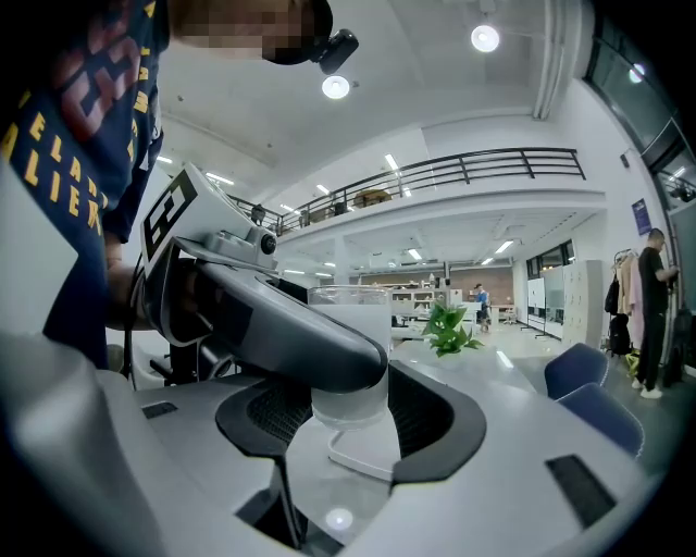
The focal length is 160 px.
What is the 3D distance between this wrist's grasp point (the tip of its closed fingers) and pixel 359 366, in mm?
56

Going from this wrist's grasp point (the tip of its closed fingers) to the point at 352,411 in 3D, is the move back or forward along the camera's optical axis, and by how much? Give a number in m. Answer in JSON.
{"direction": "back", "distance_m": 0.020}

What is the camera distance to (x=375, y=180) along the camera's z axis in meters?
3.35

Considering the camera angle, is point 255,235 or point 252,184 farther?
point 252,184

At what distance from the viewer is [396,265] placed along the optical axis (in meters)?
2.99

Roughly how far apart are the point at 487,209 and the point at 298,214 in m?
4.53

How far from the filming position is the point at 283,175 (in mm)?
4920

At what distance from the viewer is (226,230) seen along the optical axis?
0.10m

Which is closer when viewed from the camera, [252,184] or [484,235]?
[484,235]

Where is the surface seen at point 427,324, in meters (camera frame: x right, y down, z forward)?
(0.317, 0.181, 0.606)

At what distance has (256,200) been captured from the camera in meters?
6.01

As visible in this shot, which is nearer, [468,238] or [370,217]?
[370,217]

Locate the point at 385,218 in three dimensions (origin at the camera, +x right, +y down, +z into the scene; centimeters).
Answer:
(68.9, -114.8, 291.3)

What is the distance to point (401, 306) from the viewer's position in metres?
2.78

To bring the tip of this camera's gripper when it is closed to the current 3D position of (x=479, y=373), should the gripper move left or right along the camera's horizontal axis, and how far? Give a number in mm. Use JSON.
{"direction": "right", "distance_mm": 564}

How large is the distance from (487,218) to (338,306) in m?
3.87

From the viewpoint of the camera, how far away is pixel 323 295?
9.1 cm

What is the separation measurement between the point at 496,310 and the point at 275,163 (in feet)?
30.45

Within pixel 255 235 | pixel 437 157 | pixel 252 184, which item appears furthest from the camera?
pixel 252 184

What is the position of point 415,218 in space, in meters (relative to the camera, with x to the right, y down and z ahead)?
(1.168, -1.066, 2.628)

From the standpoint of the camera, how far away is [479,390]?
0.42m

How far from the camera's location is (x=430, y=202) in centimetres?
247.8

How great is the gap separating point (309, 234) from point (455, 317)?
12.526 feet

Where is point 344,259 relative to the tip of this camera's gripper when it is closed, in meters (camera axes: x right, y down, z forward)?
(-0.085, -0.473, 3.294)

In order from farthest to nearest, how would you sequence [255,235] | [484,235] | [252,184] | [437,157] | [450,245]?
[252,184]
[450,245]
[484,235]
[437,157]
[255,235]

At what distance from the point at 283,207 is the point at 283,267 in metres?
2.77

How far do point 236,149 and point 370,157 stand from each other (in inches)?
165.44
